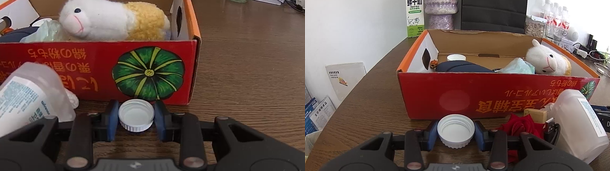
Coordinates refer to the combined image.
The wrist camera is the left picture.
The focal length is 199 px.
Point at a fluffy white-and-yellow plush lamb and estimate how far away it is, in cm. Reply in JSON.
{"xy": [109, 19], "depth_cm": 19.4}
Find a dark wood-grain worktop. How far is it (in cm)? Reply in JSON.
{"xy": [269, 78], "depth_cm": 20.0}
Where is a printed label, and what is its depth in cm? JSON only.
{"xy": [21, 105], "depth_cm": 10.1}
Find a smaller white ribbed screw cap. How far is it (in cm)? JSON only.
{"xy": [136, 115], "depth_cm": 12.7}
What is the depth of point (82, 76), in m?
0.173
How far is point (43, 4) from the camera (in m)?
0.385
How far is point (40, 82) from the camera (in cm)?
12.1
